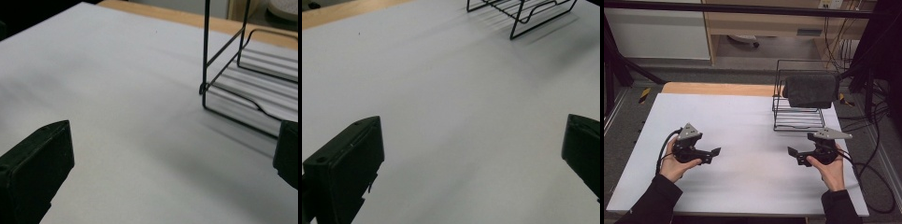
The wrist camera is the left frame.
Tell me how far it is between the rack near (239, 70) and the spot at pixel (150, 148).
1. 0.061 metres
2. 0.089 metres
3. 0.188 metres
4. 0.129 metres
3
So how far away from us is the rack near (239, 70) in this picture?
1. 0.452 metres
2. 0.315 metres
2
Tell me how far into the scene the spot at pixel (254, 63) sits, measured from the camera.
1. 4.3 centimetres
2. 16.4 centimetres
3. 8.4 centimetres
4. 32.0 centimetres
4
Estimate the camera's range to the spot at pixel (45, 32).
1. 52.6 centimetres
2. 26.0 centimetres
1
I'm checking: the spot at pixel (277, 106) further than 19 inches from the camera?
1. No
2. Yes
1
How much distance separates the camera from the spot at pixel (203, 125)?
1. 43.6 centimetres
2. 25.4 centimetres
2
